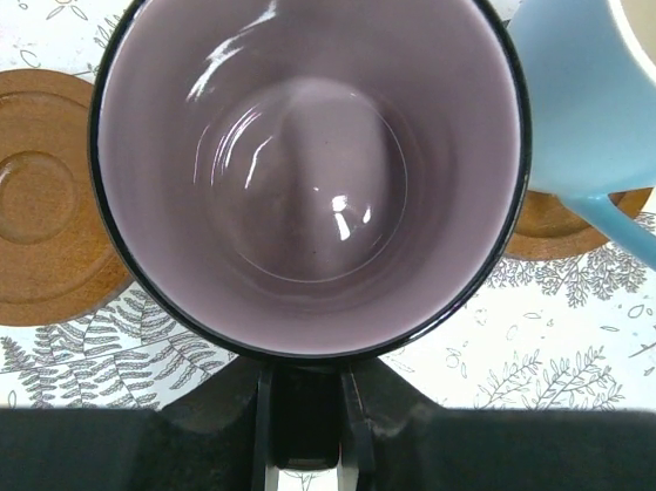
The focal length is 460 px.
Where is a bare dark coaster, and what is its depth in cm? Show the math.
Location: (25, 198)
Edges: (35, 70), (35, 324)
Size in the image = 324 − 70 = 254 px
Real size ≈ 10.8 cm
Depth = focal length × real size ÷ size in the image = 460 × 10.8 ÷ 254 = 19.6 cm
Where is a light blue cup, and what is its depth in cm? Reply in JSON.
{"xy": [597, 75], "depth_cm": 10.9}
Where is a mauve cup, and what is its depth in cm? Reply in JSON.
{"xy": [312, 156], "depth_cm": 12.6}
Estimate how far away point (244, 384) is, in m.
0.09
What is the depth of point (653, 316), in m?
0.21
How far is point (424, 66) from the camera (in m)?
0.10
